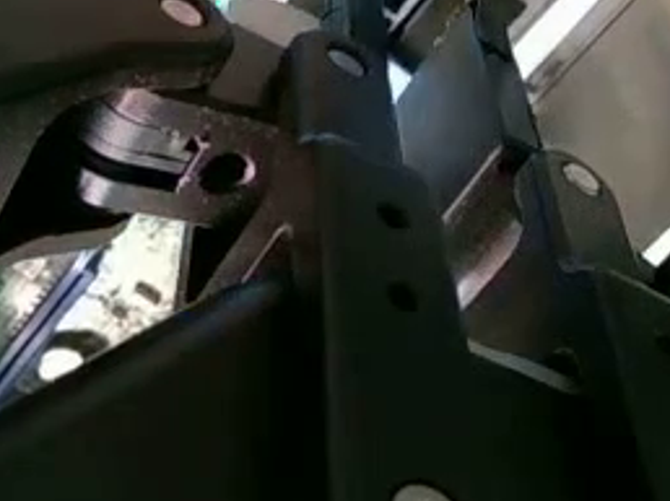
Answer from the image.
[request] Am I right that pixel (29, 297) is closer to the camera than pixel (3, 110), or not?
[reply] no
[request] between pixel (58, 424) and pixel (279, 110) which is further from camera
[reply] pixel (279, 110)
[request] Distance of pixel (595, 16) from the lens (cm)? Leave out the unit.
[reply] 33.1
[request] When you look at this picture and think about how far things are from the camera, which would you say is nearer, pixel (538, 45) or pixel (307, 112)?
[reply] pixel (307, 112)
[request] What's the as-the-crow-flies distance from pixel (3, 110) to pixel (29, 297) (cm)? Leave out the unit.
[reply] 32.0
